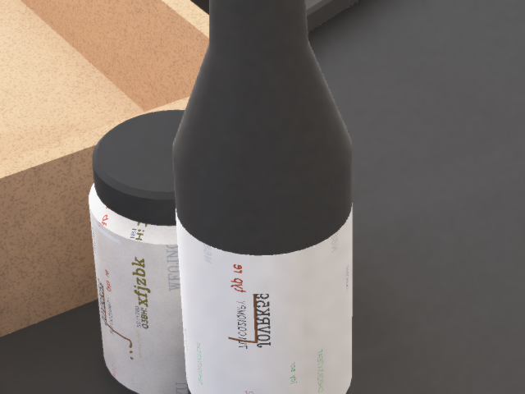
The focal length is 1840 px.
Q: camera to pixel <262, 6> distance pls
I need it in m. Answer in JSON.
A: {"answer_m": 0.566}
Q: I need to know which of pixel <192, 166> and pixel <84, 23> is farther from the camera. Answer in JSON.
A: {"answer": "pixel <84, 23>"}
Q: Say which is nearer to the lens: pixel <204, 29> or pixel <172, 125>. Answer in JSON.
A: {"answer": "pixel <172, 125>"}
Q: What's the camera's distance to pixel <336, 387> in m? Answer in JSON.
A: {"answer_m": 0.650}
Q: For this image, determine the depth of pixel <226, 336>. I need it in m. Answer in JSON.
A: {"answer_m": 0.625}
